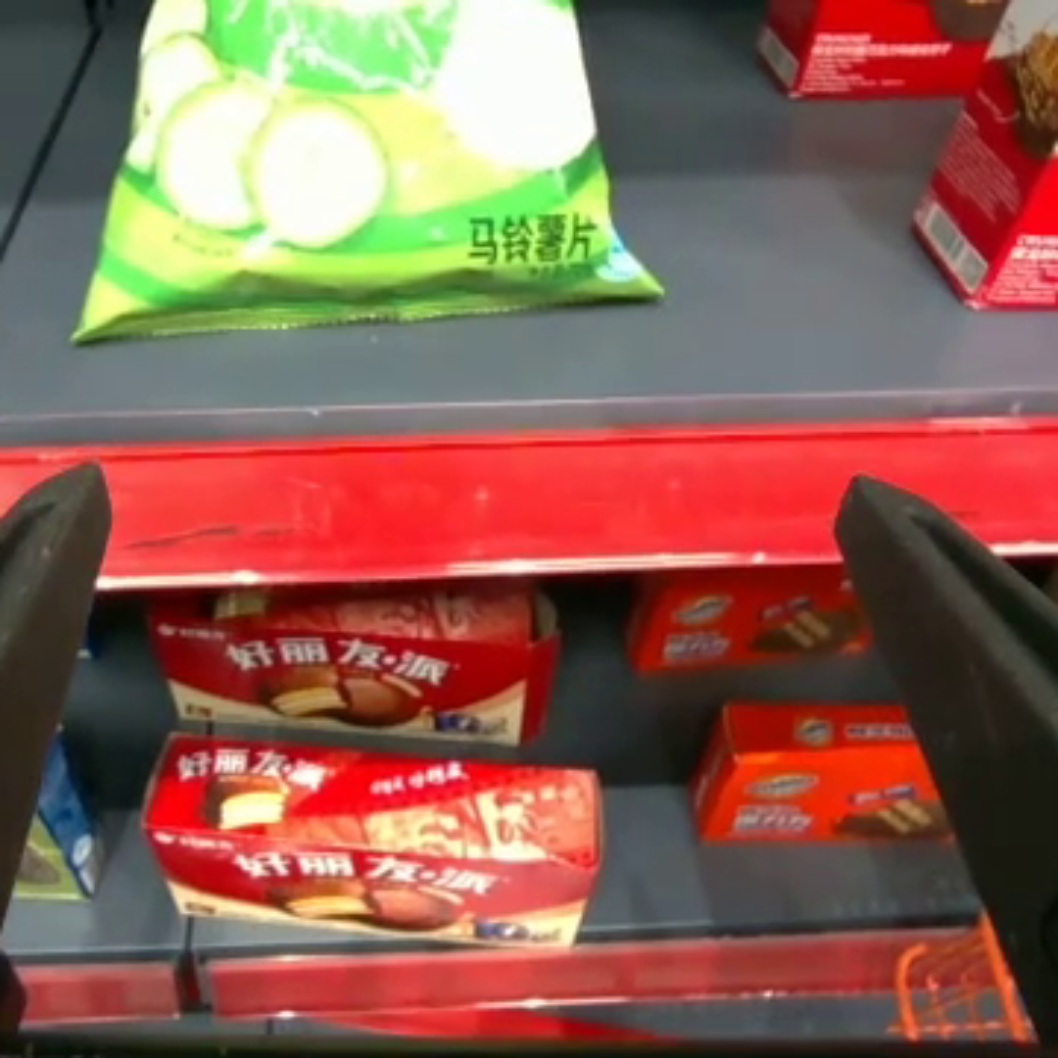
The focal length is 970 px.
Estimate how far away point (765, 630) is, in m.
0.679
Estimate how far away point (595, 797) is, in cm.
52.0
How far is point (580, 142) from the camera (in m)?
0.269
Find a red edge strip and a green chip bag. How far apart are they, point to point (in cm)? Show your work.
Red edge strip: at (465, 504), depth ≈ 27.0 cm
Green chip bag: at (362, 177), depth ≈ 26.4 cm
Difference in the image plane ≈ 9.4 cm
Depth difference = 27.0 - 26.4 = 0.6 cm
Total distance = √(difference in the image plane² + depth difference²) = √(9.4² + 0.6²) = 9.4 cm
